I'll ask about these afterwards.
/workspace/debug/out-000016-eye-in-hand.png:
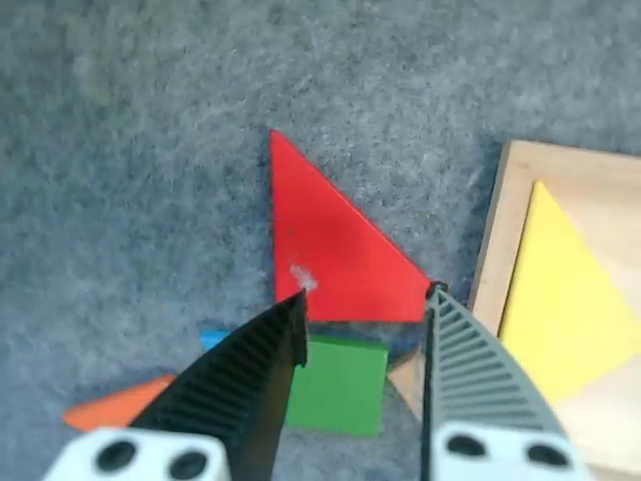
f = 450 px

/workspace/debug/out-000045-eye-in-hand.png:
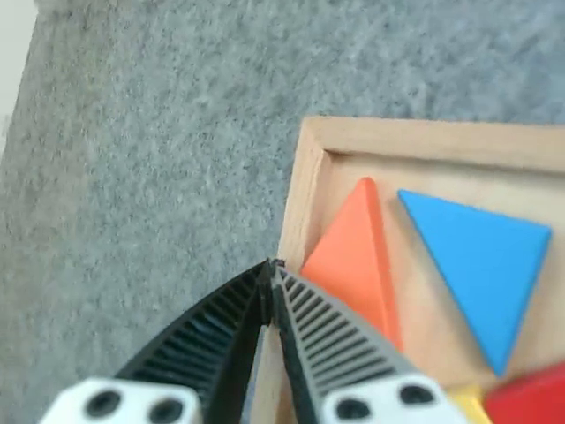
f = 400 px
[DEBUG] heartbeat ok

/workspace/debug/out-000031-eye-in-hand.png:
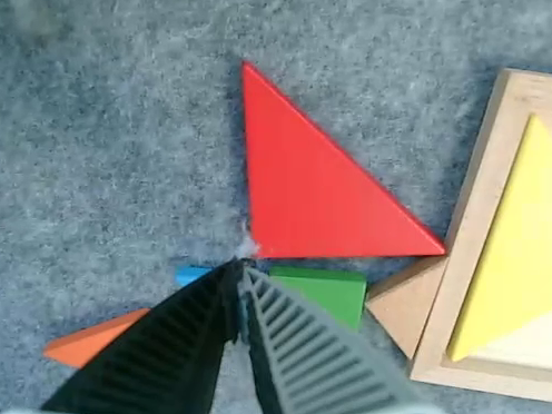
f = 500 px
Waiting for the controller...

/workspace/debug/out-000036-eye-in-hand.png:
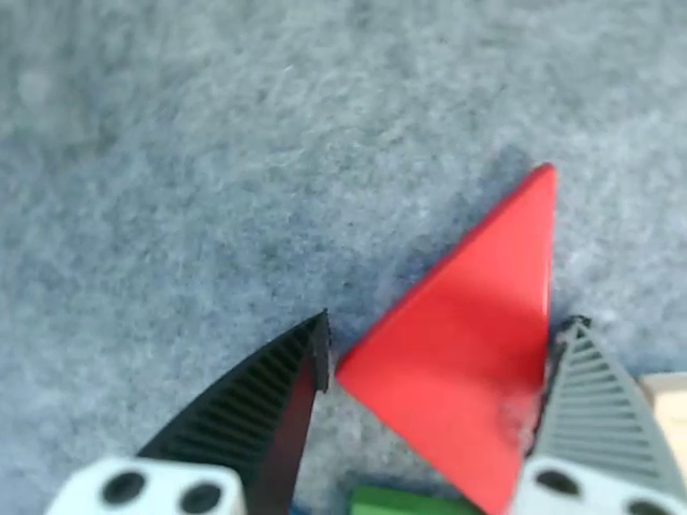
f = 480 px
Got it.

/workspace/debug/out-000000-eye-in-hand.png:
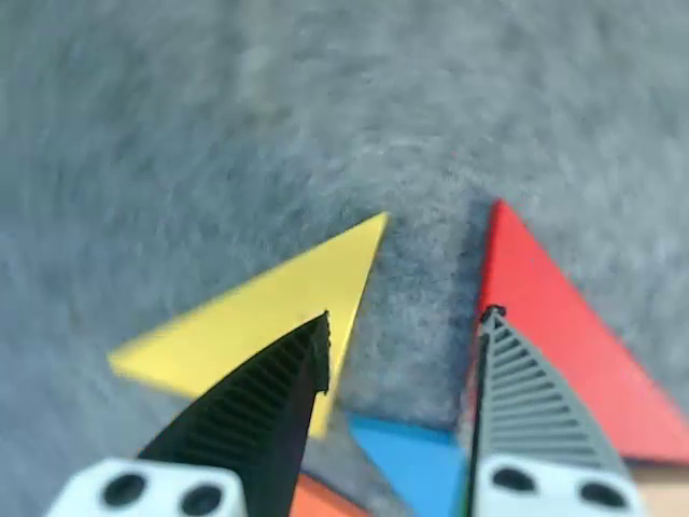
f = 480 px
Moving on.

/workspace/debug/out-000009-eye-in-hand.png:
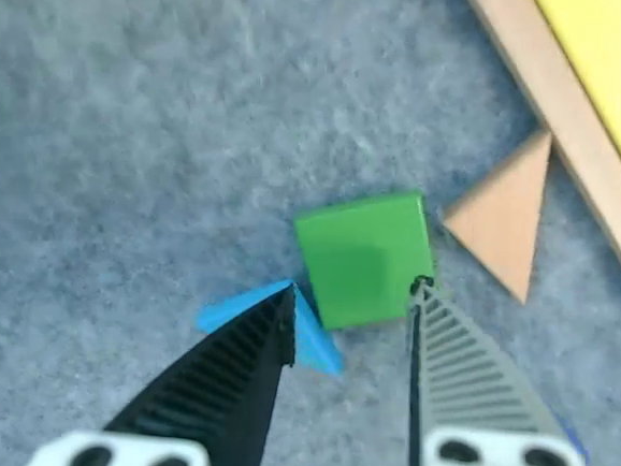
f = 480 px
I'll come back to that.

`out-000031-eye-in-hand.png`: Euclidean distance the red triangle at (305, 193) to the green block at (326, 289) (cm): 3.8
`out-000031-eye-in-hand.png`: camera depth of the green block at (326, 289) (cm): 18.1
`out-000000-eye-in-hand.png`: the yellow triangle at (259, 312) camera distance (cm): 13.9
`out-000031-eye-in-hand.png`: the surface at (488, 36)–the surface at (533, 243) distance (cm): 6.8
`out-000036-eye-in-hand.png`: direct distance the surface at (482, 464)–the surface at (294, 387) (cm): 5.1
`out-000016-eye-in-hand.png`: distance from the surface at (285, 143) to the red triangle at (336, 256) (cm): 4.2
